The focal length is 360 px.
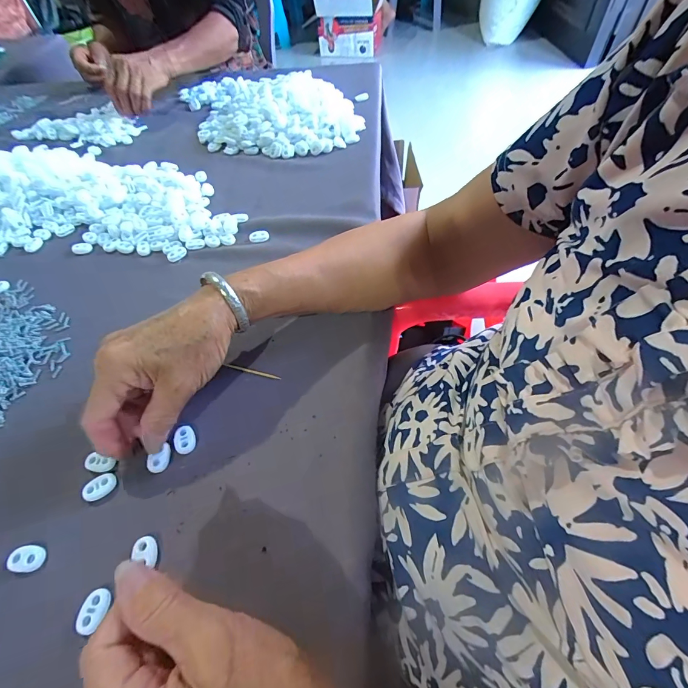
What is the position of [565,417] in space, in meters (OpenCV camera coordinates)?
(0.105, 0.035, 0.169)

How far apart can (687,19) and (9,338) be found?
52.8 centimetres

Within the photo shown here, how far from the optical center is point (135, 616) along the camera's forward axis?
0.16 meters

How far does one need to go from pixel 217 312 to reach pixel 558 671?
28.7 cm

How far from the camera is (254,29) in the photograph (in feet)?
2.41

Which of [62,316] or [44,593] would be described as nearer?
[44,593]

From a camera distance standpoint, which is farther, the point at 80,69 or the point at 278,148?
the point at 80,69

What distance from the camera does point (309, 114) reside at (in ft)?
1.80

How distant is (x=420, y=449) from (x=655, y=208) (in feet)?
0.60

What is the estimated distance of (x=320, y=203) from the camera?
45.0 centimetres

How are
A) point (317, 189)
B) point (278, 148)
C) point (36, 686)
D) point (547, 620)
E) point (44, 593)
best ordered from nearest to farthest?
point (547, 620) < point (36, 686) < point (44, 593) < point (317, 189) < point (278, 148)

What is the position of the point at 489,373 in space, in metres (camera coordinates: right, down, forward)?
(0.099, 0.020, 0.244)

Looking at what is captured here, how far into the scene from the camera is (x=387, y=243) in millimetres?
319

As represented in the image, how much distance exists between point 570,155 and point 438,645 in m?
0.32

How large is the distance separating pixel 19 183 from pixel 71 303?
0.23 m

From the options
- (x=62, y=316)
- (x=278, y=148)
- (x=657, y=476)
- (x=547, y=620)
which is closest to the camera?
(x=657, y=476)

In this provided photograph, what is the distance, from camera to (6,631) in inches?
8.54

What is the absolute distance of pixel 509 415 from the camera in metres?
0.19

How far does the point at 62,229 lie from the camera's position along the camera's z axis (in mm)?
453

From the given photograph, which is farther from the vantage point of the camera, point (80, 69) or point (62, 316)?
point (80, 69)

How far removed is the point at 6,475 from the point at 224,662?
24.4 cm

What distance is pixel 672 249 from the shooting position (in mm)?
151

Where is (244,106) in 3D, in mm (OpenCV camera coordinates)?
(-153, -366, 553)
